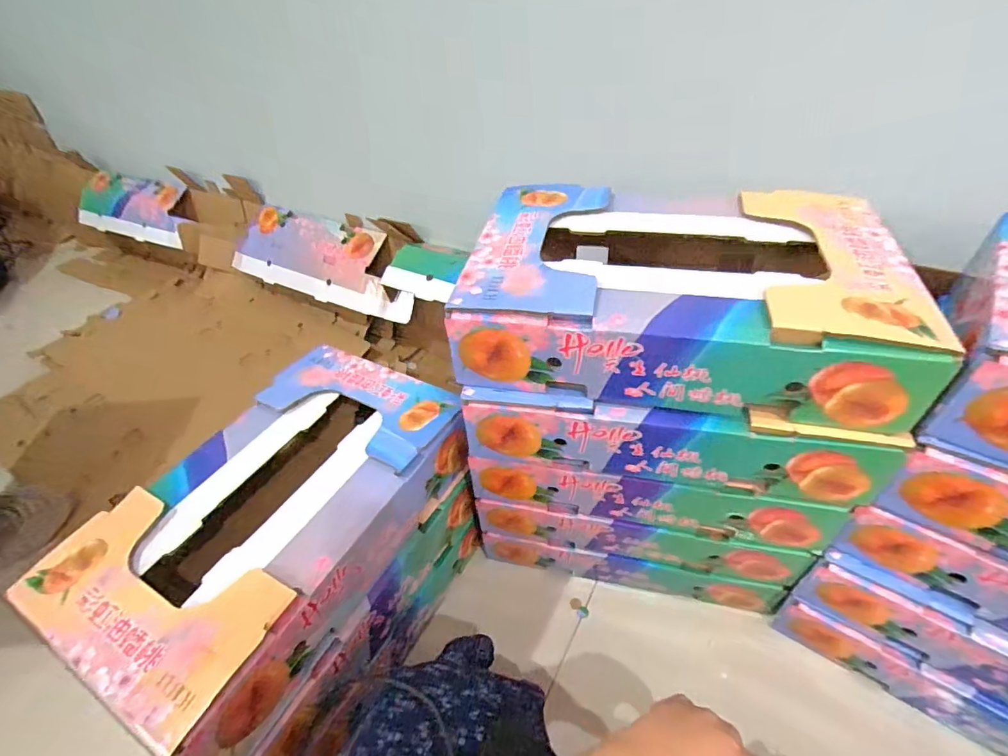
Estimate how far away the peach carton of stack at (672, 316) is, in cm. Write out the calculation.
Edges: (450, 296), (964, 351)
True span: about 52.5 cm
Apparent span = sqrt((964 - 450)^2 + (351 - 296)^2) = 517 px
Focal length: about 490 px
Distance from the camera = focal length * true span / apparent span = 490 * 52.5 / 517 = 49.8 cm
